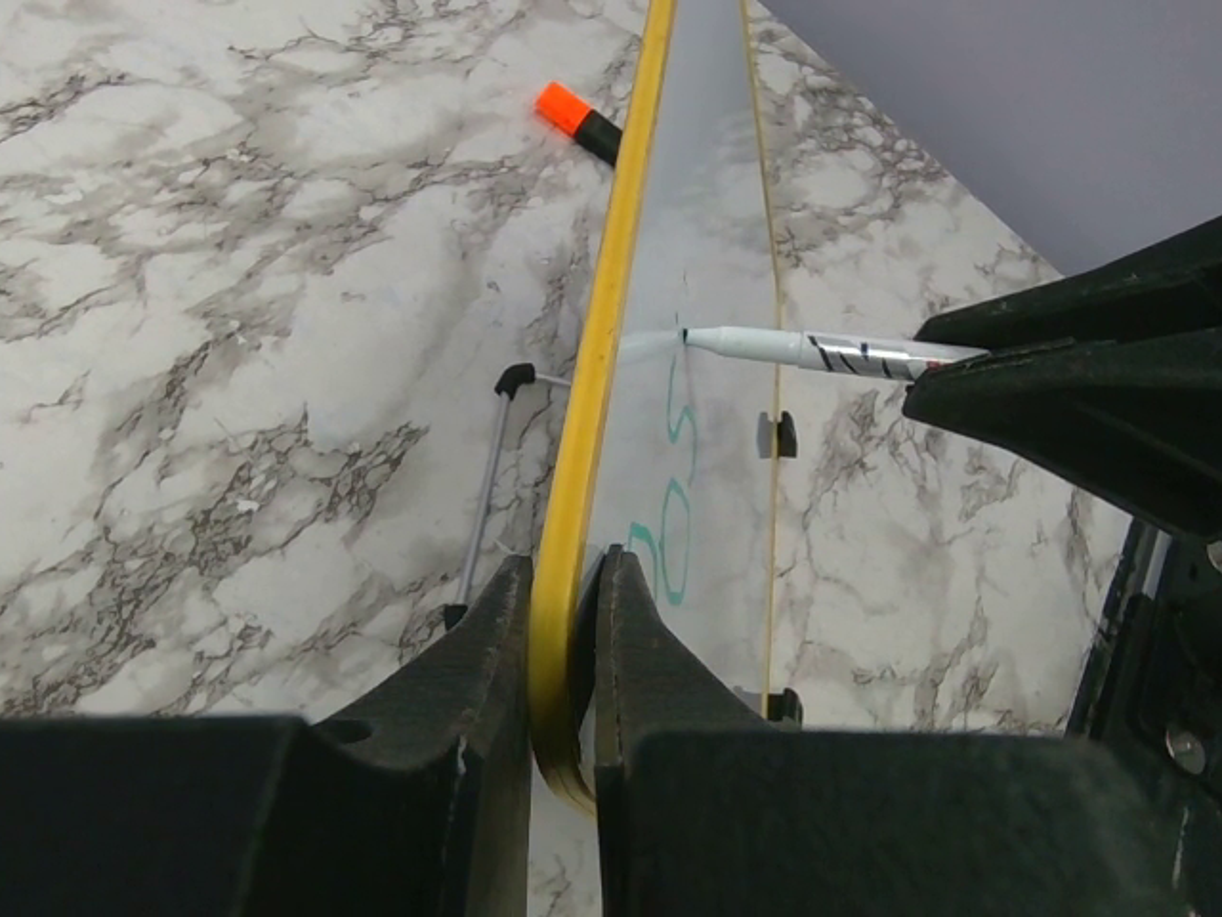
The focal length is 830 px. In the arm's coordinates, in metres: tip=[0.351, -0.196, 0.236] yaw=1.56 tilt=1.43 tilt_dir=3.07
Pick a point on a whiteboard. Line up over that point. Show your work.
Whiteboard: at (671, 459)
Where the gripper would land: (569, 573)
Offset right in the image ≈ 0.033 m
Offset up in the image ≈ 0.044 m
Image right, in the arm's axes = (cos(yaw), sin(yaw)) = (cos(1.56), sin(1.56)) = (0.011, 1.000)
Image up, in the arm's axes = (-sin(yaw), cos(yaw)) = (-1.000, 0.011)
Move = offset right × image right + offset up × image up = 0.033 × (0.011, 1.000) + 0.044 × (-1.000, 0.011) = (-0.044, 0.033) m
Target = tip + move = (0.351, -0.196) + (-0.044, 0.033) = (0.307, -0.163) m
Distance to move = √((-0.044)² + 0.033²) = 0.055 m
Lined up before the move (within 0.02 m)? 0.055 ≥ 0.02, so no
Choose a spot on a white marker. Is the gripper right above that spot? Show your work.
White marker: at (884, 358)
Where the gripper would land: (569, 573)
Offset right in the image ≈ 0.080 m
Offset up in the image ≈ 0.069 m
Image right, in the arm's axes = (cos(yaw), sin(yaw)) = (cos(1.56), sin(1.56)) = (0.011, 1.000)
Image up, in the arm's axes = (-sin(yaw), cos(yaw)) = (-1.000, 0.011)
Move = offset right × image right + offset up × image up = 0.080 × (0.011, 1.000) + 0.069 × (-1.000, 0.011) = (-0.068, 0.081) m
Target = tip + move = (0.351, -0.196) + (-0.068, 0.081) = (0.283, -0.115) m
Distance to move = √((-0.068)² + 0.081²) = 0.106 m
Lined up (within 0.02 m)? 0.106 ≥ 0.02, so no
